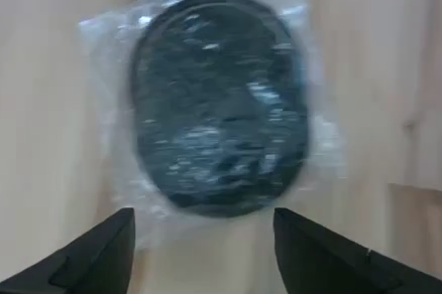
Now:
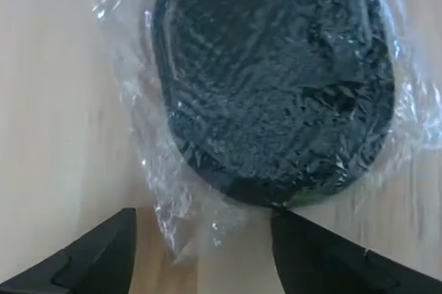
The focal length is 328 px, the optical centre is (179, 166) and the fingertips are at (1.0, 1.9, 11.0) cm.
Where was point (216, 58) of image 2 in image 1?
[174, 98]
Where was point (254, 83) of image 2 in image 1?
[200, 118]
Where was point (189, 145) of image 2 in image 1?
[149, 164]
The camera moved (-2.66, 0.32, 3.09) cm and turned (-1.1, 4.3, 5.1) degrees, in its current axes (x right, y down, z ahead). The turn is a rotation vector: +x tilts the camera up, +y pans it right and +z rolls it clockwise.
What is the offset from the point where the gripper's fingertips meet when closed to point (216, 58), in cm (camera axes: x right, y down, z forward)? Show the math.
Match in image 1: (174, 98)
Lens distortion: small
With the camera's turn undone = (174, 98) rotated by (1.1, -4.3, -5.1) degrees = (143, 93)
Disparity in x = 143 - 216 = -73 px
Pixels from centre = 143 - 179 = -36 px
Depth = (focal length * move right - pixels from centre * move ahead) / disparity = (328 * (-2.66) - (-36) * 3.09) / (-73) = (-872.48 - (-111.24)) / (-73) = -761.24 / (-73) = 10.4 cm
Right of the camera = (x - centre x) * depth / focal length = (216 - 179) * 10.4 / 328 = 1.2 cm
Down from the camera = (y - centre y) * depth / focal length = (58 - 166) * 10.4 / 328 = -3.4 cm
Offset = (right, down, depth) - fingertips = (1.2, -3.4, 10.4) - (1.0, 1.9, 11.0) = (0.2, -5.3, -0.6) cm
Is that point where the fingertips would close? no
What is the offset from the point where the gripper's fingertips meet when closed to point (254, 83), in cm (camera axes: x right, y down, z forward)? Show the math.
Match in image 1: (200, 118)
Lens distortion: small
With the camera's turn undone = (200, 118) rotated by (1.1, -4.3, -5.1) degrees = (171, 111)
Disparity in x = 171 - 254 = -83 px
Pixels from centre = 171 - 179 = -8 px
Depth = (focal length * move right - pixels from centre * move ahead) / disparity = (328 * (-2.66) - (-8) * 3.09) / (-83) = (-872.48 - (-24.72)) / (-83) = -847.76 / (-83) = 10.2 cm
Right of the camera = (x - centre x) * depth / focal length = (254 - 179) * 10.2 / 328 = 2.3 cm
Down from the camera = (y - centre y) * depth / focal length = (83 - 166) * 10.2 / 328 = -2.6 cm
Offset = (right, down, depth) - fingertips = (2.3, -2.6, 10.2) - (1.0, 1.9, 11.0) = (1.3, -4.5, -0.8) cm
Is that point where the fingertips would close? no
